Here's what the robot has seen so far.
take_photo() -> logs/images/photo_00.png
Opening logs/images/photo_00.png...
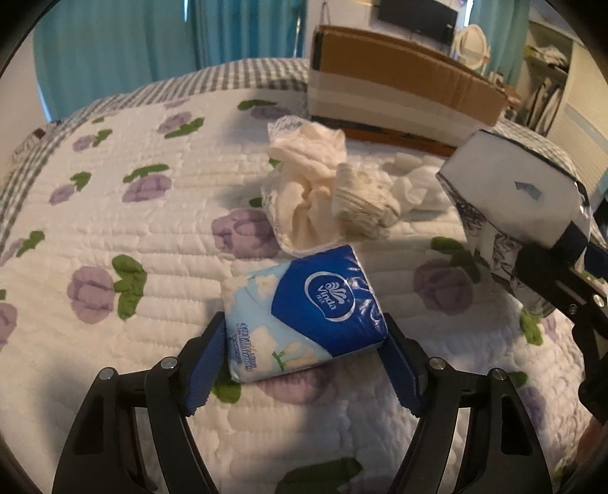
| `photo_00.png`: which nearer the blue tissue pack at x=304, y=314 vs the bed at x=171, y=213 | The blue tissue pack. |
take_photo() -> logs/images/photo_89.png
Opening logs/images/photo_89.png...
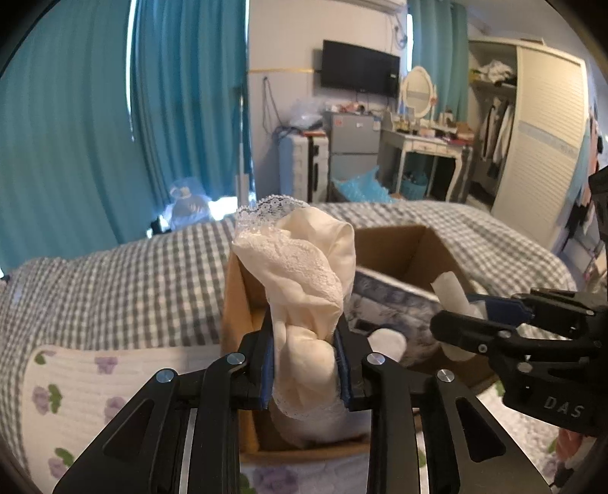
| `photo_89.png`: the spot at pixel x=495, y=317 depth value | 0.109 meters. |
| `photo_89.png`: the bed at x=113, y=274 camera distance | 0.311 meters. |
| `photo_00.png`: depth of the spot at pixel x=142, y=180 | 0.174 meters. |
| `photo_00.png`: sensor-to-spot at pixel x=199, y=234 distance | 0.146 meters. |
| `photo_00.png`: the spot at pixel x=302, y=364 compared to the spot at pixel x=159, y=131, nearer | The spot at pixel x=302, y=364. |
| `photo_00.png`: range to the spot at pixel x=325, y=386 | 0.108 meters. |
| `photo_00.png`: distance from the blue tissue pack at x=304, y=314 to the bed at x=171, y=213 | 0.127 meters. |
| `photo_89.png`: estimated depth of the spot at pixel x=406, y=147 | 1.560 meters. |
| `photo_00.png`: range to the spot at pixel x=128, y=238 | 0.138 meters. |
